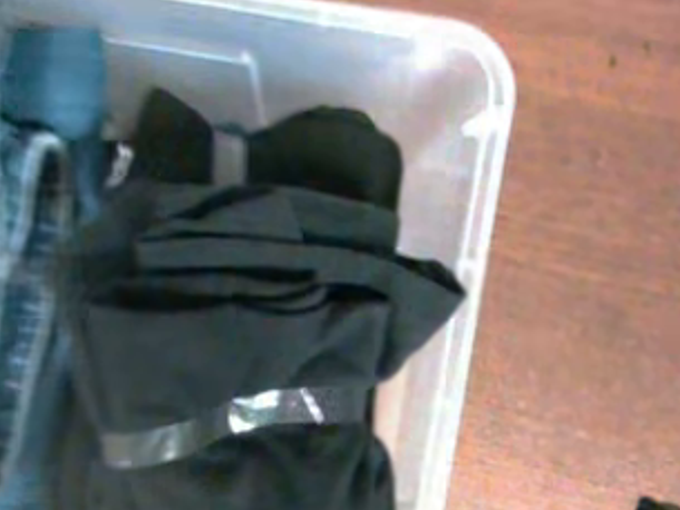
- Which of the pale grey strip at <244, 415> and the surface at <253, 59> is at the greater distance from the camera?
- The surface at <253, 59>
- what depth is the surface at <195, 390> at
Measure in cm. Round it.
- Around 24 cm
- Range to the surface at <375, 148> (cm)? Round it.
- Around 30 cm
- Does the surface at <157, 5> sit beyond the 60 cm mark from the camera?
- No
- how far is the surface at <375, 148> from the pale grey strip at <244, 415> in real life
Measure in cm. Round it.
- Around 12 cm
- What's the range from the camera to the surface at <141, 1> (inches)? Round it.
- Around 11 in
